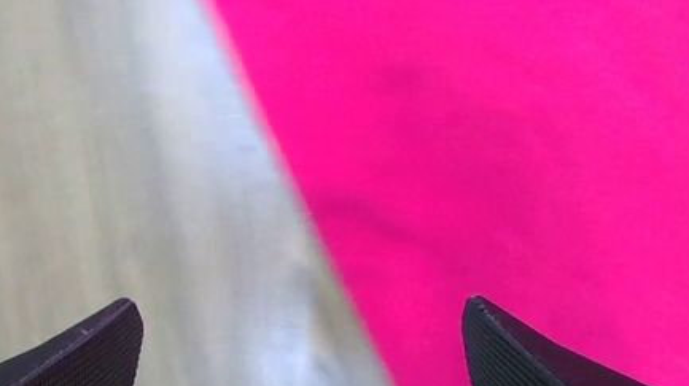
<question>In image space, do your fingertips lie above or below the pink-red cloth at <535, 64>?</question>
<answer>below</answer>
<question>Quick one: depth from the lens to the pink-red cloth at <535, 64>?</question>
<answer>~21.0 cm</answer>
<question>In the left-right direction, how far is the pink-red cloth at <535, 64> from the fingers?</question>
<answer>right: 7.9 cm</answer>
